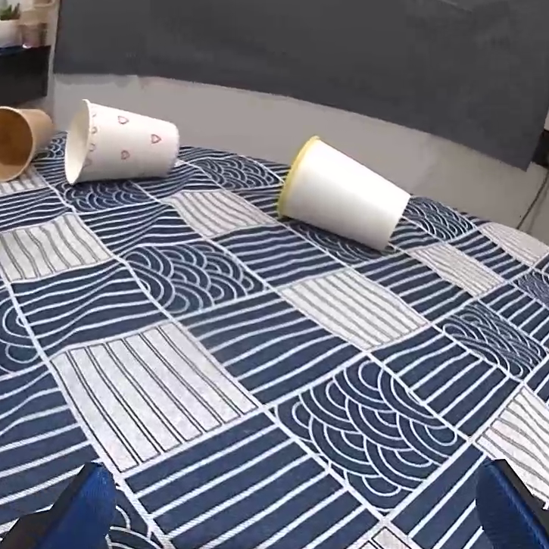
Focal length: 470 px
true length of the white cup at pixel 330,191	0.090 metres
